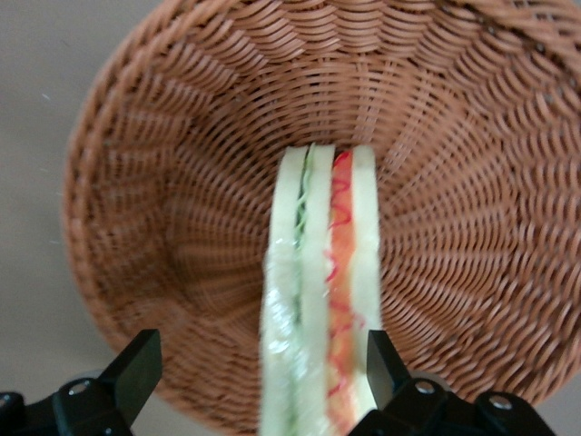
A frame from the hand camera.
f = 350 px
If you measured from the camera, would pixel 64,298 or pixel 413,257 be closer?
(A) pixel 64,298
(B) pixel 413,257
Answer: (B) pixel 413,257
Tell me the distance between the camera and pixel 346,288.
(A) 33.5 cm
(B) 15.7 cm
Answer: (B) 15.7 cm
From this vantage point, how far off is pixel 520,298?
(A) 4.9 cm
(B) 21.6 cm
(C) 45.1 cm
(D) 10.3 cm
Answer: (B) 21.6 cm
Which object has the greater depth, pixel 354,198 or pixel 174,388?
(A) pixel 174,388
(B) pixel 354,198
Answer: (A) pixel 174,388
Work out how far pixel 381,270 is from the camera's viewpoint.
(A) 16.4 cm
(B) 32.8 cm
(C) 11.6 cm
(D) 23.2 cm
Answer: (D) 23.2 cm
Say how far pixel 354,198 is from pixel 413,257.
(A) 2.8 cm
(B) 5.0 cm
(C) 1.6 cm
(D) 8.6 cm
Answer: (D) 8.6 cm
